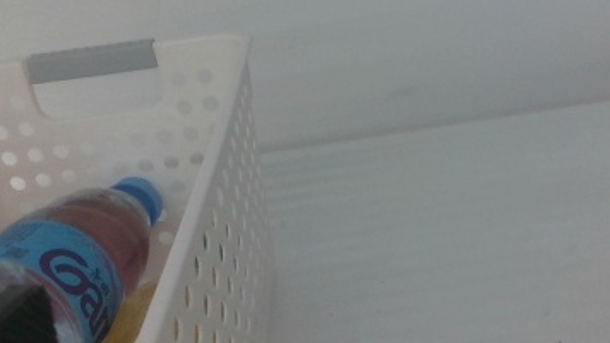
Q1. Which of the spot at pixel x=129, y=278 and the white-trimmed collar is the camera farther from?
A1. no white-trimmed collar in view

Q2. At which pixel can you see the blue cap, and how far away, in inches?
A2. x=141, y=196, 17.3 inches

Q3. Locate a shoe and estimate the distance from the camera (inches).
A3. no shoe visible

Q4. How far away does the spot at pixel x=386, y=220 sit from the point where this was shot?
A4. 18.9 inches

